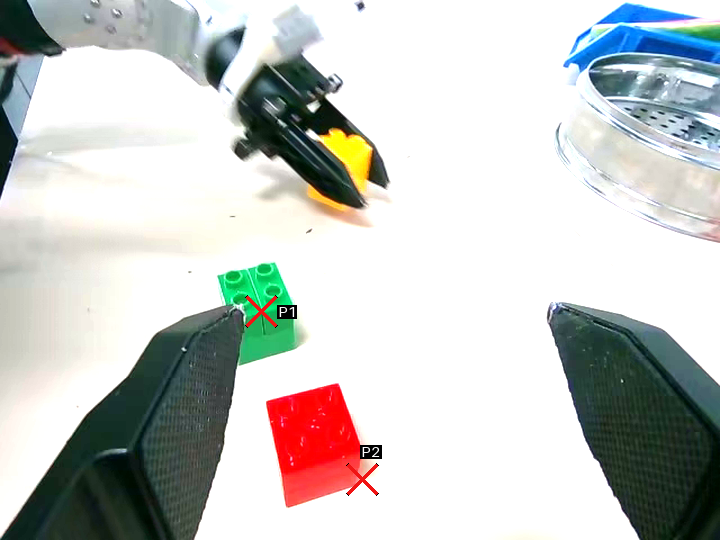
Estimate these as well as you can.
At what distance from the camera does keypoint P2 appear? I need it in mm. approximately 183 millimeters
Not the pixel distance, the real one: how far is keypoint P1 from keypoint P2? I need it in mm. approximately 84 millimeters
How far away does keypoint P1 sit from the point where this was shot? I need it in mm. approximately 202 millimeters
